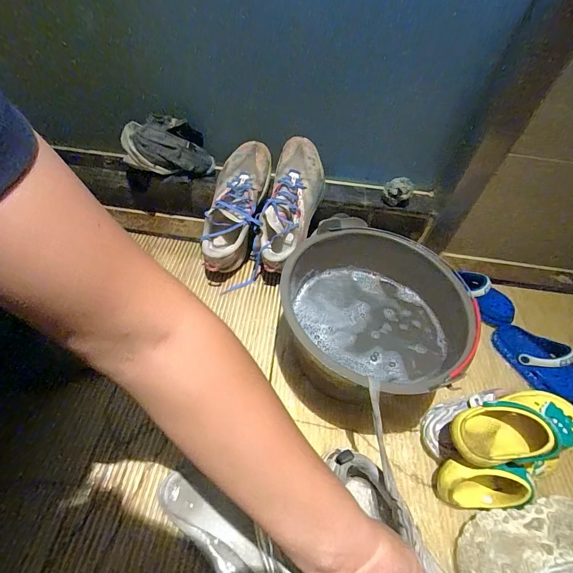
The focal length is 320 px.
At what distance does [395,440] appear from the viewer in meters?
0.494

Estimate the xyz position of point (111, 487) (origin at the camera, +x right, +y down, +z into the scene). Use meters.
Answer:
(-0.235, 0.270, 0.429)

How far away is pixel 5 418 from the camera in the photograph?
424mm

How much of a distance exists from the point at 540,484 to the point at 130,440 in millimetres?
601

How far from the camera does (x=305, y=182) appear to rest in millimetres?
634

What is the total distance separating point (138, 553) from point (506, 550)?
1.455ft

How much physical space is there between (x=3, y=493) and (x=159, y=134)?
613 mm

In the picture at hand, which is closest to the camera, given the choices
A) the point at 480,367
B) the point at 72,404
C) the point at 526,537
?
the point at 526,537

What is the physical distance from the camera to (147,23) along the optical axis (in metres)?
0.503

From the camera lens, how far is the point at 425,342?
471mm

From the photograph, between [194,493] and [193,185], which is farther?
[193,185]

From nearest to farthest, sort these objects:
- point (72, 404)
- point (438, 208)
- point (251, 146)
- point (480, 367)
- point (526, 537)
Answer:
point (526, 537)
point (72, 404)
point (480, 367)
point (251, 146)
point (438, 208)

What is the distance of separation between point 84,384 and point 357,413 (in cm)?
41.3

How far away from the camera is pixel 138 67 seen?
58.2 centimetres

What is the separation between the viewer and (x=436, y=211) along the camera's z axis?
70.9 cm

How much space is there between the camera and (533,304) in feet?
2.182

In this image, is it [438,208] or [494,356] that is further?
[438,208]

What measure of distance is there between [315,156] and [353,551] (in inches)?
24.00

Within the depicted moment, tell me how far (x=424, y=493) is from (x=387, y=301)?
0.283 m

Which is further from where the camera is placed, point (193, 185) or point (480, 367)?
point (193, 185)

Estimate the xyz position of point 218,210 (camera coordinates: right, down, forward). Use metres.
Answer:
(-0.128, -0.144, 0.602)

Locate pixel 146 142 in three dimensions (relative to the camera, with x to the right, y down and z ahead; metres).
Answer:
(-0.274, -0.281, 0.624)

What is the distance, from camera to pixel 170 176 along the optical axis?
676 mm
